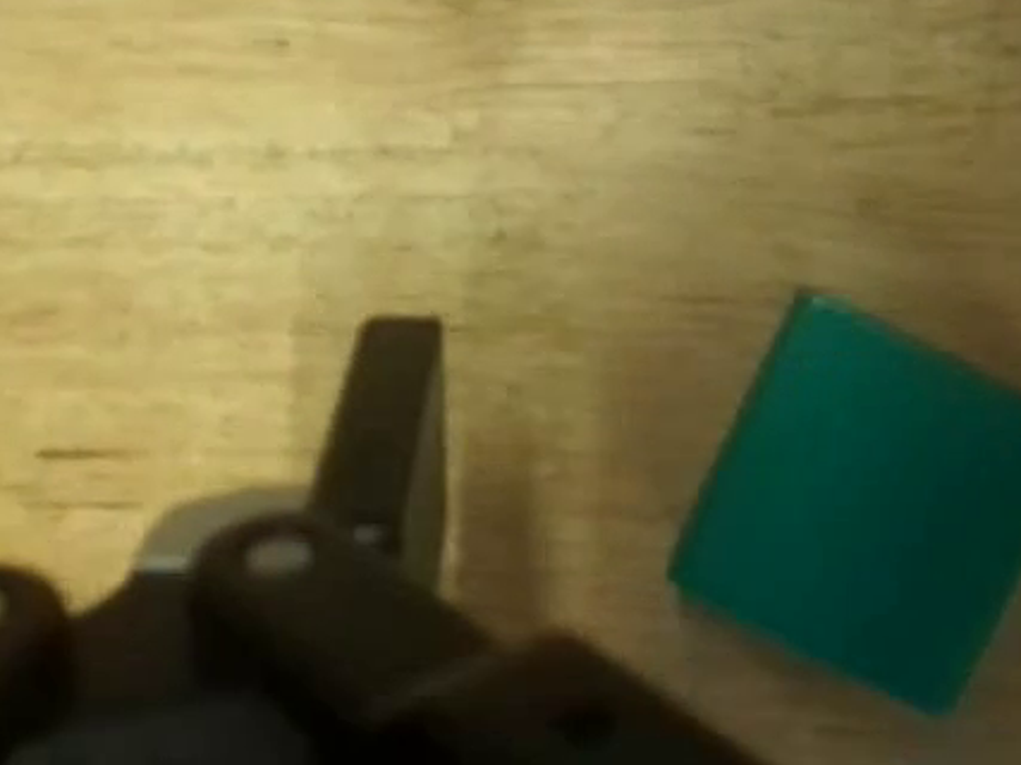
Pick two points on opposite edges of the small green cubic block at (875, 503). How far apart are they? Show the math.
True span: about 3.5 cm
Endpoints: (799, 661), (948, 353)
Span in the image = sqrt((948 - 799)^2 + (661 - 353)^2) = 342 px
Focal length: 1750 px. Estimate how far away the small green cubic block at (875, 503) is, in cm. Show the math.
Depth = focal length * true span / span in the image = 1750 * 3.5 / 342 = 17.9 cm
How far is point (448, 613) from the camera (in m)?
0.109
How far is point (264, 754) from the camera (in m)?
0.112
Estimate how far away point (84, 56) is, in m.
0.216
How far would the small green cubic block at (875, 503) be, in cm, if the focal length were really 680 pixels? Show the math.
Depth = focal length * true span / span in the image = 680 * 3.5 / 342 = 7.0 cm
